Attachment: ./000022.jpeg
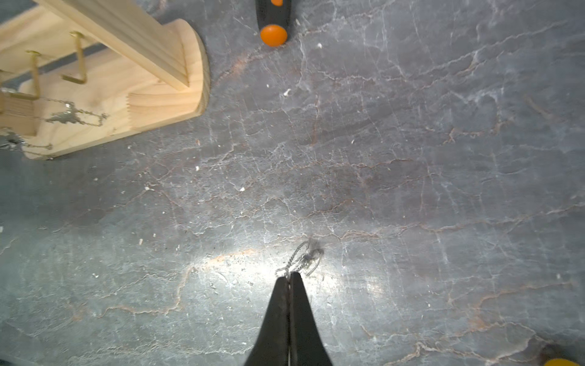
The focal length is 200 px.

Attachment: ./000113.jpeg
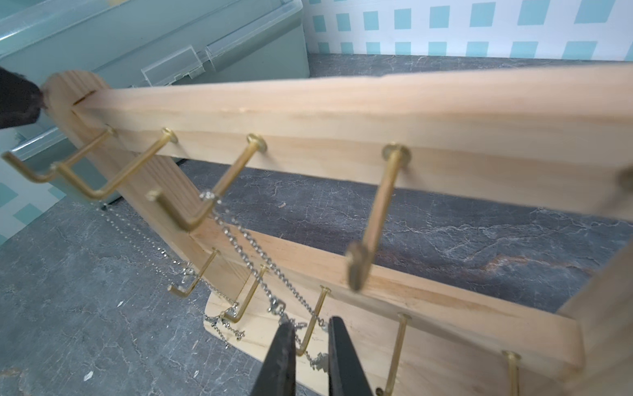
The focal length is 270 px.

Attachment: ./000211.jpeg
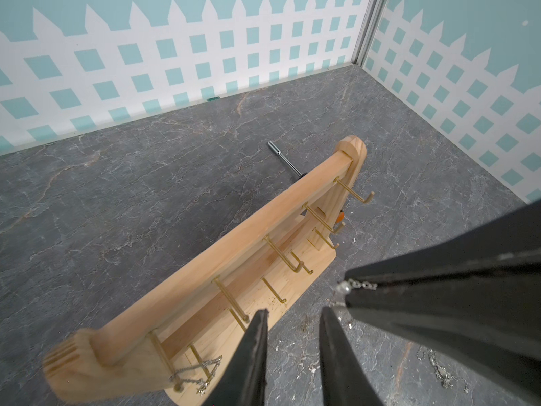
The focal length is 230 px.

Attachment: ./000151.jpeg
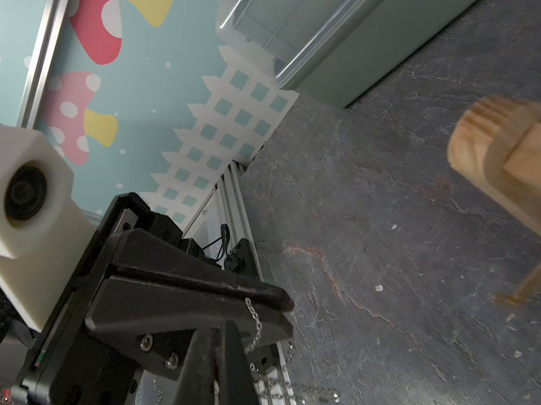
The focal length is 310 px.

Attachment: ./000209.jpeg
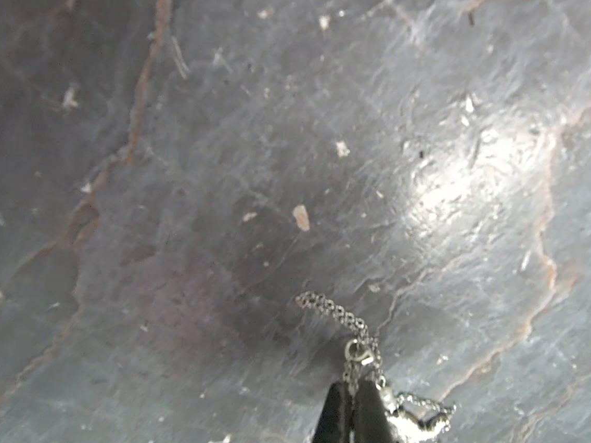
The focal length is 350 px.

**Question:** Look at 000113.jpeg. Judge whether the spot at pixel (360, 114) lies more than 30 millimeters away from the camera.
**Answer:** Yes

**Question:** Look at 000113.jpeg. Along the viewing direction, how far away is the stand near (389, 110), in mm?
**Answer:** Around 60 millimeters.

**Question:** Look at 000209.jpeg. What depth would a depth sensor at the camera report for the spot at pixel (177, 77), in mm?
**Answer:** Estimated at 79 millimeters.

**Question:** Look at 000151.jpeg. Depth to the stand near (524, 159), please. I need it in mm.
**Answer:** It's roughly 108 millimeters from the lens.

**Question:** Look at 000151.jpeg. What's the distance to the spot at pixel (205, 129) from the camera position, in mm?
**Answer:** The camera is 640 millimeters from the spot at pixel (205, 129).

